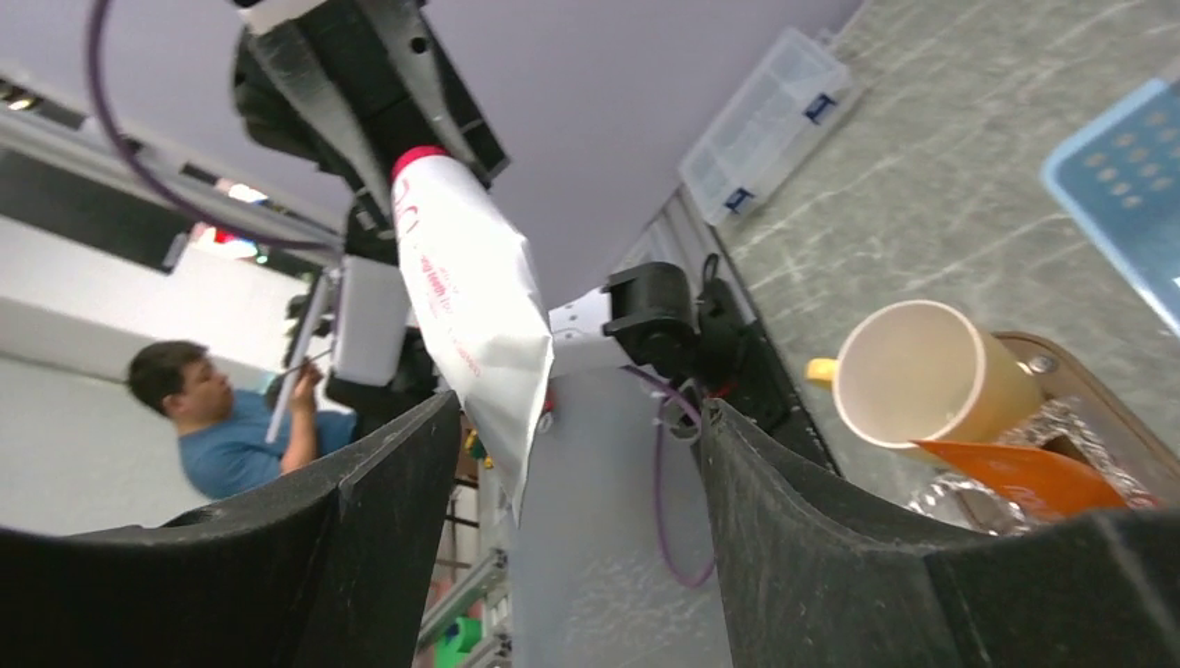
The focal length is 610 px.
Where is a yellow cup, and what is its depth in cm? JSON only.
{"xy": [927, 382], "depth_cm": 36.4}
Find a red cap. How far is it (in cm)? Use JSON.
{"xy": [419, 152], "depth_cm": 22.8}
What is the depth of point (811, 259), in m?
0.573
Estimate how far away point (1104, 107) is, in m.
0.400
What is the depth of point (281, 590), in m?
0.065
